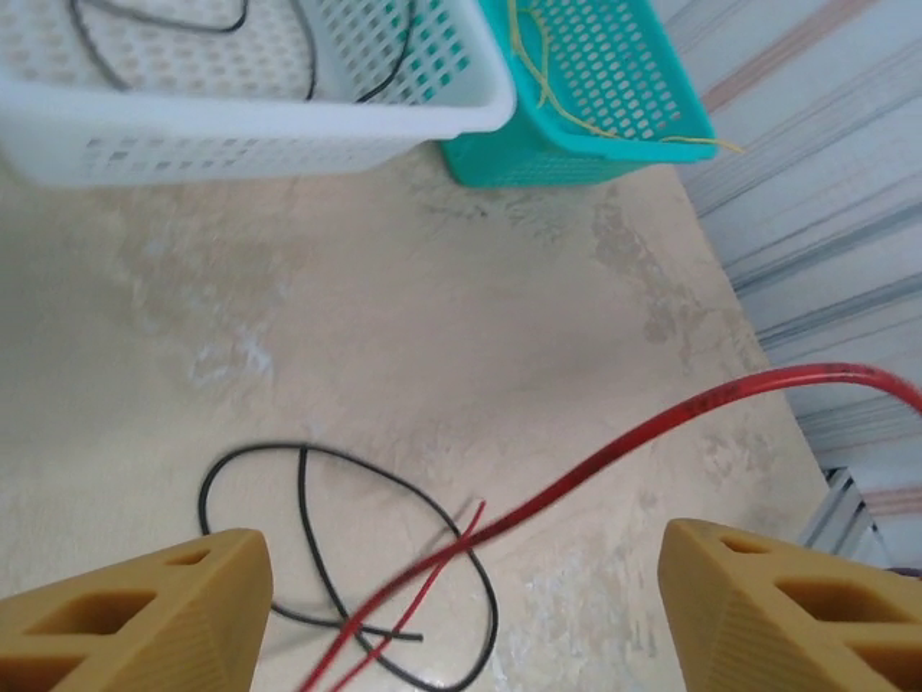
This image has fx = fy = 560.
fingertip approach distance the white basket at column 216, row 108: 14.0 centimeters
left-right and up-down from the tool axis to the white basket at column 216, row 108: 8.5 centimeters to the left, 6.0 centimeters up
